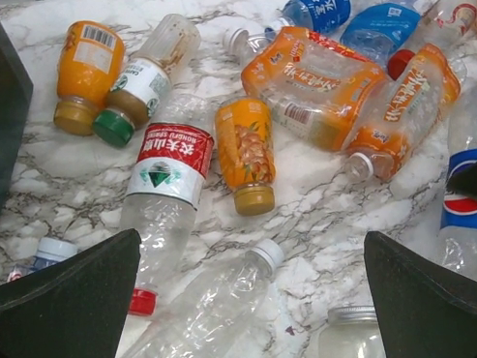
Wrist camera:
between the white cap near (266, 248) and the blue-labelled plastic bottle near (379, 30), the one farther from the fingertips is the blue-labelled plastic bottle.
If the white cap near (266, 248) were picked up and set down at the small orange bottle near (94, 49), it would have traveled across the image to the left.
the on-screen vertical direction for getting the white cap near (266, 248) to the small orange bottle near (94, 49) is up
